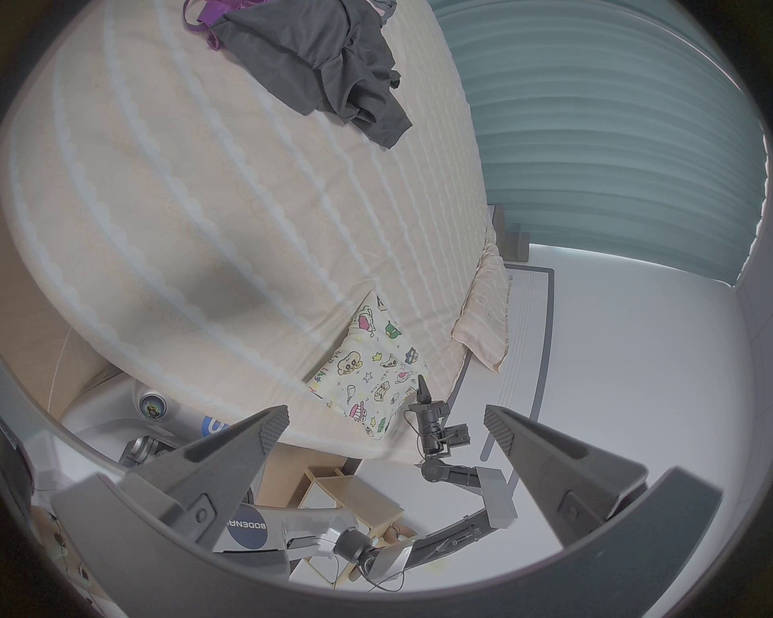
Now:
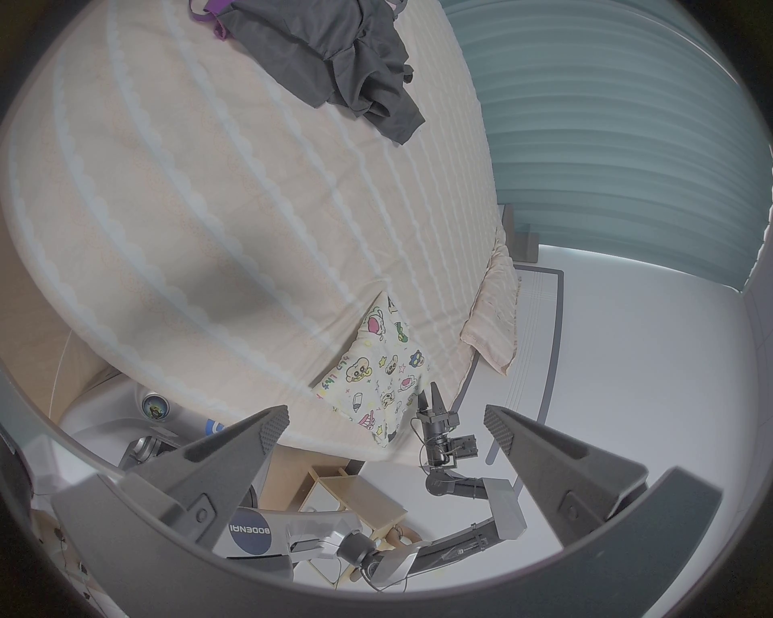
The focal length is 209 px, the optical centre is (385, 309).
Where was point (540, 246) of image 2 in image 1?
[531, 246]
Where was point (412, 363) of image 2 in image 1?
[407, 360]
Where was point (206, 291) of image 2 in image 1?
[203, 292]
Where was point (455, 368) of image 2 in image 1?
[447, 366]
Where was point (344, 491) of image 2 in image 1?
[340, 491]
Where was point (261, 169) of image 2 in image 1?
[253, 176]
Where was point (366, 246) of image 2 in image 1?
[354, 248]
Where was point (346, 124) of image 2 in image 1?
[335, 130]
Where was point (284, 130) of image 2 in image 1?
[275, 138]
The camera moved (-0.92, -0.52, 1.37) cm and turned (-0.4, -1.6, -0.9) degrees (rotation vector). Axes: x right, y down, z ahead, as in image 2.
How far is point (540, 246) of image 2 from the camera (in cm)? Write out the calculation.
Match in image 1: (531, 246)
Lens distortion: too large to triangulate
Estimated depth ≈ 143.9 cm
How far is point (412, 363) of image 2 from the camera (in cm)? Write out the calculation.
Match in image 1: (407, 360)
Lens distortion: small
Corrected for the turn = (407, 360) rotated by (0.4, 1.6, 0.9) degrees = (412, 359)
Disparity in y = 359 − 363 = -4 px, too small to triangulate
Estimated depth ≈ 46.5 cm
